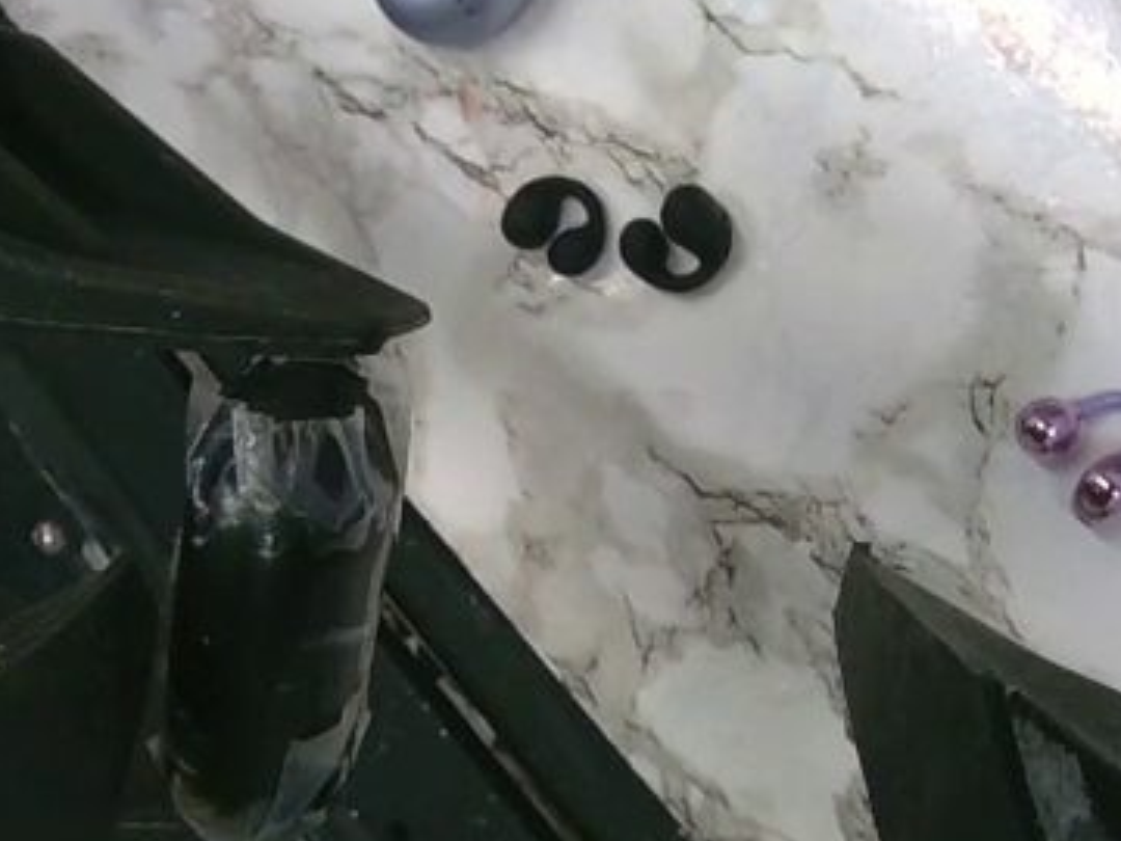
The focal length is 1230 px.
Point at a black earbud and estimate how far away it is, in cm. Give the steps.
Position in the image: (537, 210)
Endpoints: (516, 194), (603, 250)
Span in pixels = √((603 - 516)² + (250 - 194)²) = 103 px
True span ≈ 2.6 cm
Distance = focal length · true span / span in pixels = 1230 · 2.6 / 103 = 31.0 cm
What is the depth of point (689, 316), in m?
0.295
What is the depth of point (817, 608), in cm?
27.9
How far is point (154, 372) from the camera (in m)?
0.389
